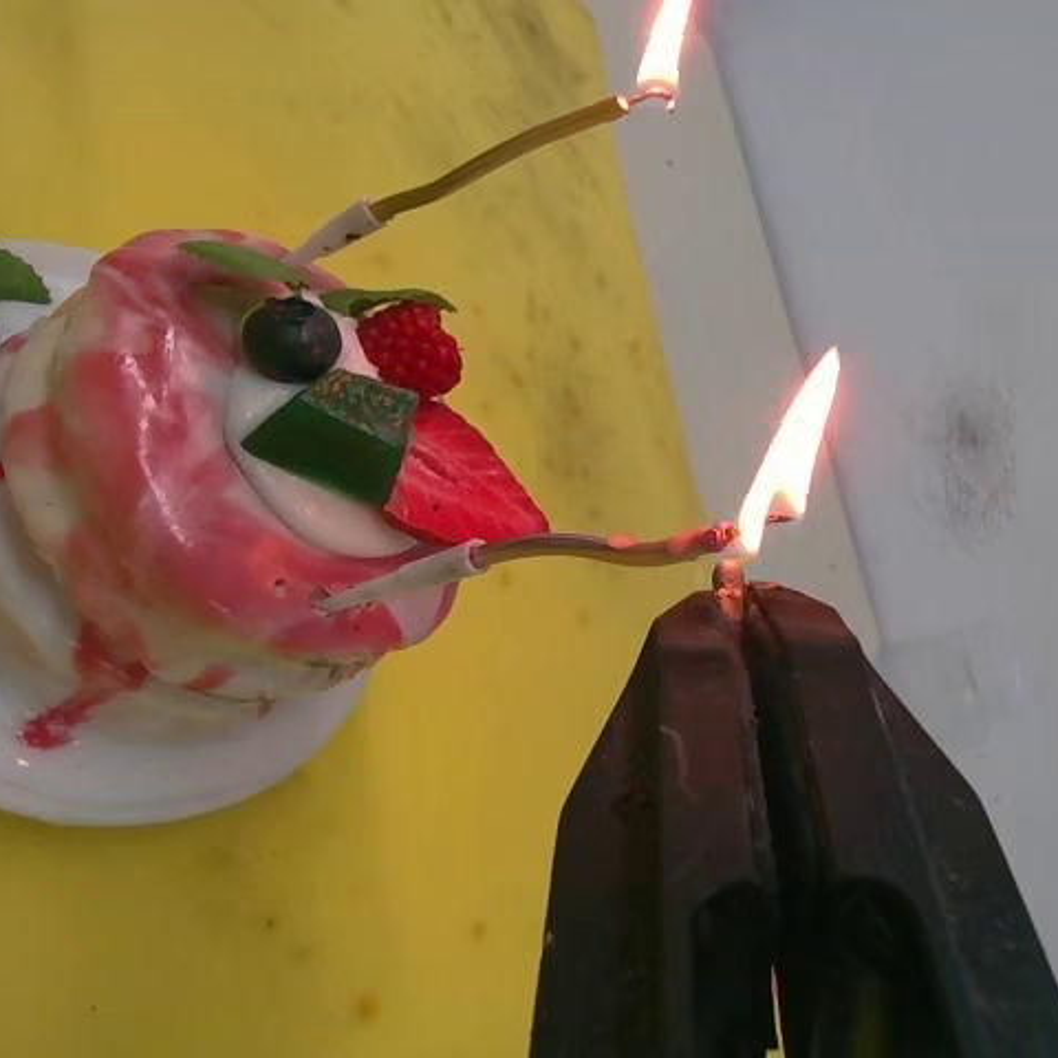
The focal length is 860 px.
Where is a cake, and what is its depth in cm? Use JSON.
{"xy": [175, 474], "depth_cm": 12.8}
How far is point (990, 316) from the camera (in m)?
0.60
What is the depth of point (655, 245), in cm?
49.0
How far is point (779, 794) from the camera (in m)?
0.07
